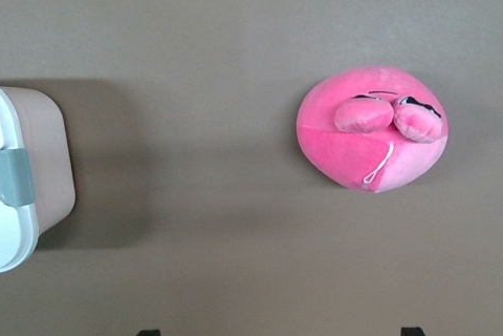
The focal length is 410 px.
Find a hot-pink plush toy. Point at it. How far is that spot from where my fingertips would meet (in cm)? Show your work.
Where the fingertips would meet: at (281, 335), depth ~ 16.4 cm
Hot-pink plush toy: at (372, 127), depth ~ 40.0 cm
Forward = object depth - fingertip depth = 40.0 - 16.4 = 23.6 cm
Right of the fingertips ~ 7.4 cm
Down from the fingertips ~ -11.9 cm
Straight-line distance = sqrt(forward**2 + right**2 + down**2) = sqrt(23.6**2 + 7.4**2 + (-11.9)**2) = 27.4 cm
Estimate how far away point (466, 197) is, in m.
0.60
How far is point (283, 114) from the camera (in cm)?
57.9
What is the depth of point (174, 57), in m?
0.56
